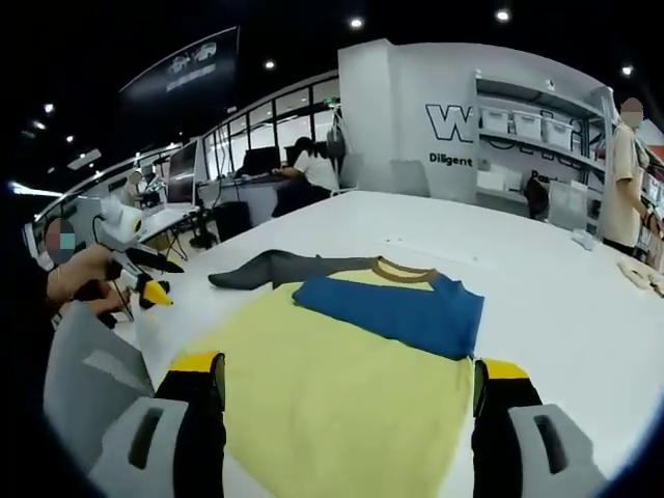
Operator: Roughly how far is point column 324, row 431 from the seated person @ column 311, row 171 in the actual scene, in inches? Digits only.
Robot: 81.6
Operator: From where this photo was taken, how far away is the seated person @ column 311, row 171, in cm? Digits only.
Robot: 195.6
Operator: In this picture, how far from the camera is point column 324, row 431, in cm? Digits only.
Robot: 16.9
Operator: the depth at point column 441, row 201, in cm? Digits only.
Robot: 94.5
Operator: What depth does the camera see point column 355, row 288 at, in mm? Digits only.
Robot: 379
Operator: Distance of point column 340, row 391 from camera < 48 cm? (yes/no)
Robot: Yes
